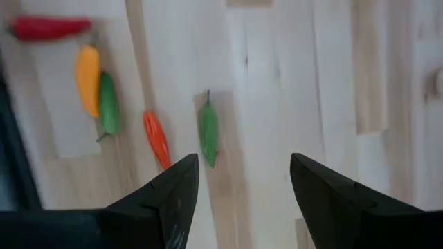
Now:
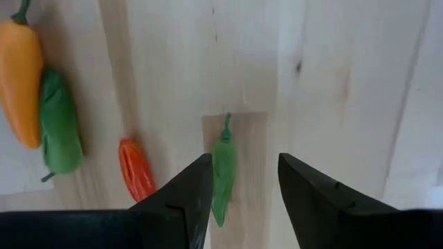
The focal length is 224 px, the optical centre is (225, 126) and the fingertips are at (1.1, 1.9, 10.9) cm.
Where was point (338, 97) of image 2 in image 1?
[274, 77]
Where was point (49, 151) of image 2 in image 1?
[105, 121]
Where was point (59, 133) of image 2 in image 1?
[110, 110]
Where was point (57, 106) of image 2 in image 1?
[108, 93]
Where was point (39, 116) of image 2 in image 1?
[99, 100]
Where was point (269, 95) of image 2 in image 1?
[231, 78]
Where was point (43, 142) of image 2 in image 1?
[101, 117]
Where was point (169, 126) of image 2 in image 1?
[173, 101]
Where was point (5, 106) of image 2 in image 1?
[81, 93]
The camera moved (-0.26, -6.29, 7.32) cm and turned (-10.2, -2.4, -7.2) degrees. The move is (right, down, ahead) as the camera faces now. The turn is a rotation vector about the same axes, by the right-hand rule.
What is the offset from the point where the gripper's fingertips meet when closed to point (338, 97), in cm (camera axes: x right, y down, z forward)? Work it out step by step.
In image 1: (274, 77)
Lens distortion: small
With the camera's turn undone = (274, 77) rotated by (10.2, 2.4, 7.2) degrees = (296, 40)
Shift in y = 40 - 97 = -57 px
Pixels from centre = 40 - 126 = -86 px
Depth = (focal length × move down - pixels from centre × move ahead) / shift = (224 × (-6.29) - (-86) × 7.32) / (-57) = (-1408.96 - (-629.52)) / (-57) = -779.44 / (-57) = 13.7 cm
Right of the camera = (x - centre x) × depth / focal length = (338 - 225) × 13.7 / 224 = 6.9 cm
Down from the camera = (y - centre y) × depth / focal length = (97 - 126) × 13.7 / 224 = -1.8 cm
Offset = (right, down, depth) - fingertips = (6.9, -1.8, 13.7) - (1.1, 1.9, 10.9) = (5.8, -3.7, 2.8) cm
Would closing now pinch that exact spot? no
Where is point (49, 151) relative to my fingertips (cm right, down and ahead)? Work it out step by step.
In image 1: (105, 121)
Lens distortion: small
With the camera's turn undone = (105, 121) rotated by (10.2, 2.4, 7.2) degrees = (118, 66)
Shift in y = 66 - 151 = -85 px
Pixels from centre = 66 - 126 = -60 px
Depth = (focal length × move down - pixels from centre × move ahead) / shift = (224 × (-6.29) - (-60) × 7.32) / (-85) = (-1408.96 - (-439.2)) / (-85) = -969.76 / (-85) = 11.4 cm
Right of the camera = (x - centre x) × depth / focal length = (49 - 225) × 11.4 / 224 = -9.0 cm
Down from the camera = (y - centre y) × depth / focal length = (151 - 126) × 11.4 / 224 = 1.3 cm
Offset = (right, down, depth) - fingertips = (-9.0, 1.3, 11.4) - (1.1, 1.9, 10.9) = (-10.1, -0.6, 0.5) cm
Would closing now pinch that exact spot? no
